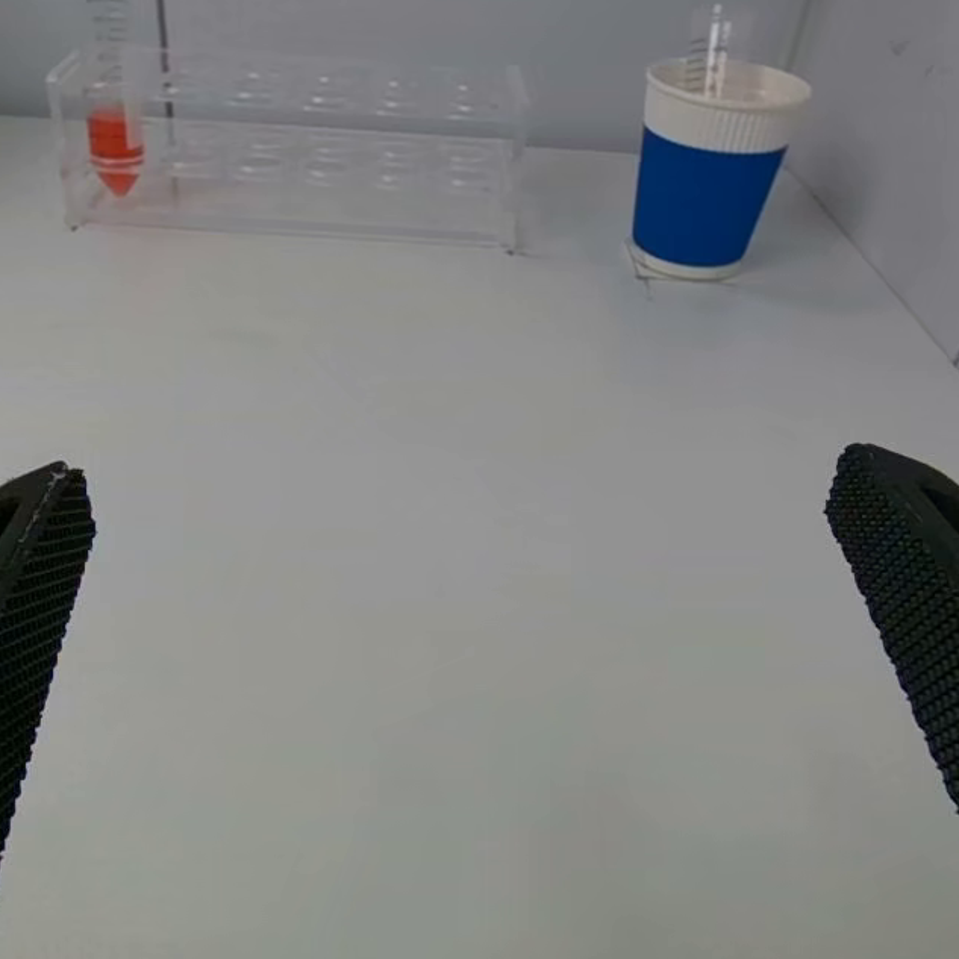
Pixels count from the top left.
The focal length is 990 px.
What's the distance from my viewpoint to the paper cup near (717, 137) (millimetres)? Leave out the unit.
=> 449
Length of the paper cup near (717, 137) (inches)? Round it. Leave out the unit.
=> 4
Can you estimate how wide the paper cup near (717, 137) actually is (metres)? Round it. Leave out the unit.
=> 0.06
